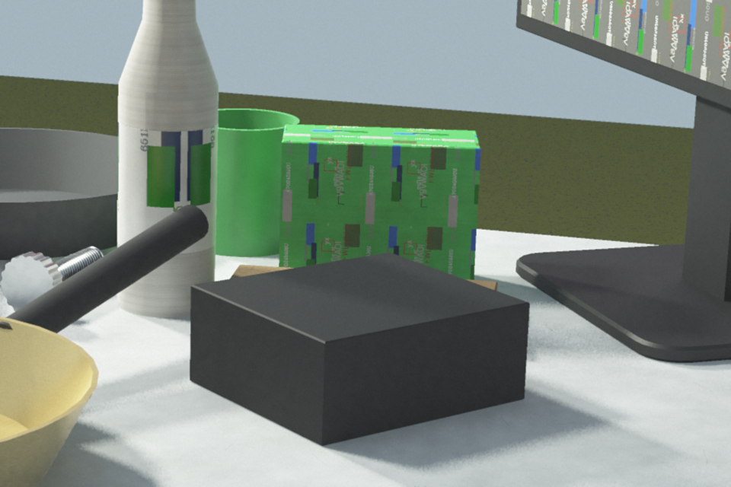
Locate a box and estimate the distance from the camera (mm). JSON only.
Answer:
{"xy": [379, 195], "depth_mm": 1294}

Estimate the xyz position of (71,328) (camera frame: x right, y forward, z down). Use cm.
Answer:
(-17.4, 121.4, 5.0)

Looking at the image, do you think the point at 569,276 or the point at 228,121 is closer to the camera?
the point at 569,276

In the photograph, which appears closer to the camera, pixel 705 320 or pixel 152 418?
pixel 152 418

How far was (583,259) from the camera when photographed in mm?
1372

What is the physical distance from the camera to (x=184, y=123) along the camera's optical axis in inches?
47.78

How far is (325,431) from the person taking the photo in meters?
1.033

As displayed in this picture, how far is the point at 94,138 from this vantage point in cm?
153.8

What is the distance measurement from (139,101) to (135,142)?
0.025 metres

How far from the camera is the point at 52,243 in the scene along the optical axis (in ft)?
4.445

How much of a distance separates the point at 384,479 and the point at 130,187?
0.316 metres

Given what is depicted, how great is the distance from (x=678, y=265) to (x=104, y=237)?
384 millimetres

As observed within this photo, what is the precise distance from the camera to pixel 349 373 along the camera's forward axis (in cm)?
103.5

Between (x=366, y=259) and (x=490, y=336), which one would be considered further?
(x=366, y=259)

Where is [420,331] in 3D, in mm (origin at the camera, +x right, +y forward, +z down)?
(28, 1058, 45)

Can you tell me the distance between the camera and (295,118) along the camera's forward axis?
4.621ft

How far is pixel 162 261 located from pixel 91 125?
428.1 centimetres

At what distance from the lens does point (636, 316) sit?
1.246 metres
